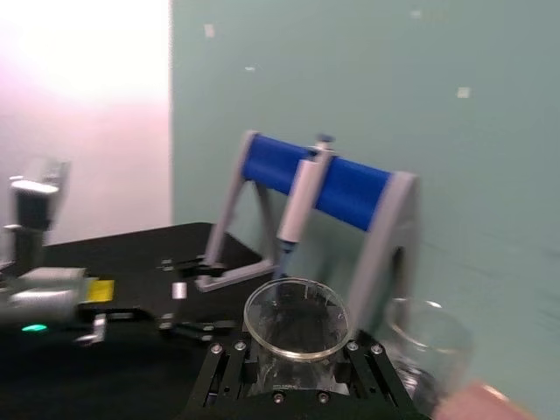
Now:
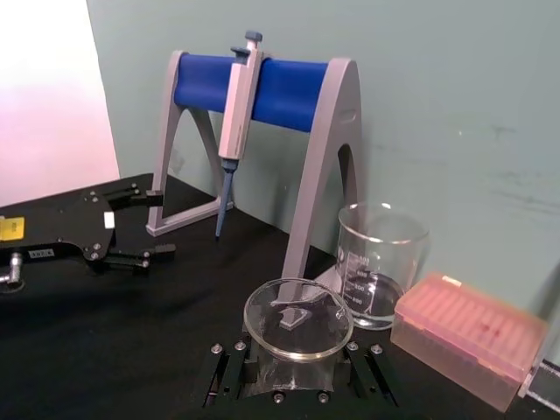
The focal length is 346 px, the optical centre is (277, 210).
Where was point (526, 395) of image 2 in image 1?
out of view
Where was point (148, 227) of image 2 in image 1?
[199, 282]
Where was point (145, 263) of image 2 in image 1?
[206, 338]
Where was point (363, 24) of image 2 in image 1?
[425, 134]
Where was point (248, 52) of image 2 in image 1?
[318, 152]
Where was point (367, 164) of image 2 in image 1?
[416, 259]
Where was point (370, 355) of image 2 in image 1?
on the gripper
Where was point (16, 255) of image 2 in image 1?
[102, 316]
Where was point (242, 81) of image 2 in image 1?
[310, 176]
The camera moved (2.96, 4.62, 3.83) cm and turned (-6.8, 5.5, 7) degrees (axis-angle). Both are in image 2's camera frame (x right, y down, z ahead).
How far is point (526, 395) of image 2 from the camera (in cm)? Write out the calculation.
In image 1: out of view, so can't triangulate
Depth: about 31.1 cm
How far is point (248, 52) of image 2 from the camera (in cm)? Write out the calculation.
In image 1: (318, 152)
Lens distortion: small
With the camera's turn undone = (318, 152) rotated by (6.8, -5.5, -7) degrees = (275, 107)
Shift in y = 107 - 52 = 55 px
Pixels from centre = 107 - 210 = -103 px
Depth = (focal length * move down - pixels from centre * move ahead) / shift = (346 * 4.62 - (-103) * 3.83) / 55 = (1598.52 - (-394.49)) / 55 = 1993.01 / 55 = 36.2 cm
